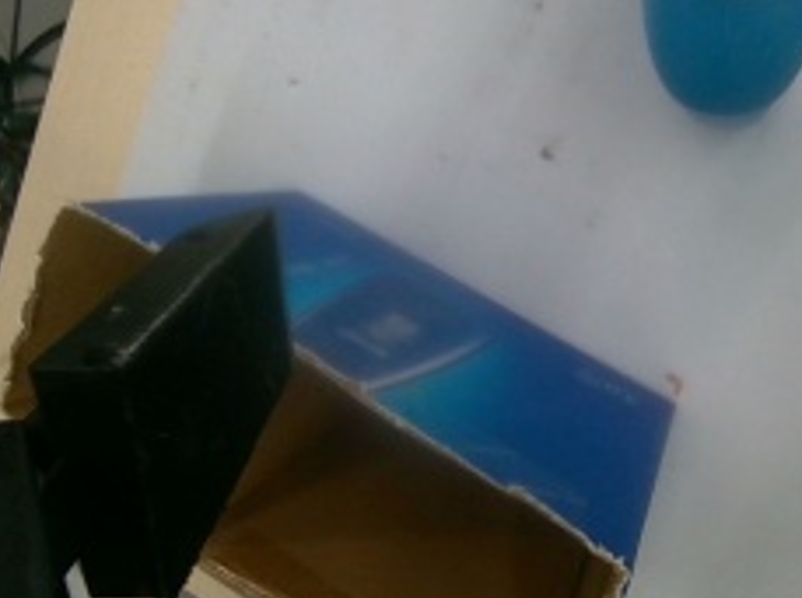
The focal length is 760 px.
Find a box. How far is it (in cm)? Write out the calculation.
Position in the image: (432, 522)
Endpoints: (237, 588), (421, 262)
Apparent size = sqrt((421 - 237)^2 + (588 - 262)^2) = 374 px
Real size: about 17.5 cm
Distance = focal length * real size / apparent size = 760 * 17.5 / 374 = 35.6 cm
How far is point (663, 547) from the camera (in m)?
0.40
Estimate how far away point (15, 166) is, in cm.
136.3
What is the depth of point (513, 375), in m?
0.33
